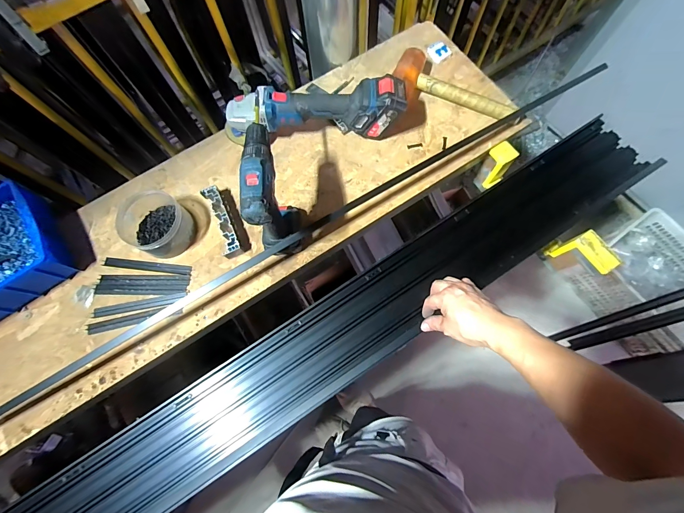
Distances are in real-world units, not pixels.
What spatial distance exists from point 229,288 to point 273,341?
5.65 inches

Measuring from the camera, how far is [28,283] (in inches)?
23.34

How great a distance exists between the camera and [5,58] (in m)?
0.608

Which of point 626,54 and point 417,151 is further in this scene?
point 626,54

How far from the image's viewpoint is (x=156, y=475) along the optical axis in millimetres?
532

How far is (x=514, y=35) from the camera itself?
1687 millimetres

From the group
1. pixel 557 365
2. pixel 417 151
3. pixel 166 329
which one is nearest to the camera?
pixel 557 365

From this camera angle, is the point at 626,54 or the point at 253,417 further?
the point at 626,54

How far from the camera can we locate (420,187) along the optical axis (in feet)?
2.247

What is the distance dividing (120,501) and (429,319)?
579 mm

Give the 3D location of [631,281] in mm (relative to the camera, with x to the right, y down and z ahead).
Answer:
(1299, 112, 1464)

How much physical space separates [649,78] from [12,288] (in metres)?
1.876

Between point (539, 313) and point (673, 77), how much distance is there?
1.002m

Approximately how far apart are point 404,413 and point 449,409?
19.1 centimetres

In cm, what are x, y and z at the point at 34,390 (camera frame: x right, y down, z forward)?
(-51.4, 22.5, 54.6)

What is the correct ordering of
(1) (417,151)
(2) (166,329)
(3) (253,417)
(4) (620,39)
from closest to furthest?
(3) (253,417) → (2) (166,329) → (1) (417,151) → (4) (620,39)

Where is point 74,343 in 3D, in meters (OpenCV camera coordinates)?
(-0.500, 0.162, 0.610)

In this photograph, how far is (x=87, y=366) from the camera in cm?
58.9

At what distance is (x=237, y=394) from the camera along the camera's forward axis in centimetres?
56.5

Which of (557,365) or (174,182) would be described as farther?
(174,182)

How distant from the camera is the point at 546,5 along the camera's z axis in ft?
5.371

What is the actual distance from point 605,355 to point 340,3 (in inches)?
67.55

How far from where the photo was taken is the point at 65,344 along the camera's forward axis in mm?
606
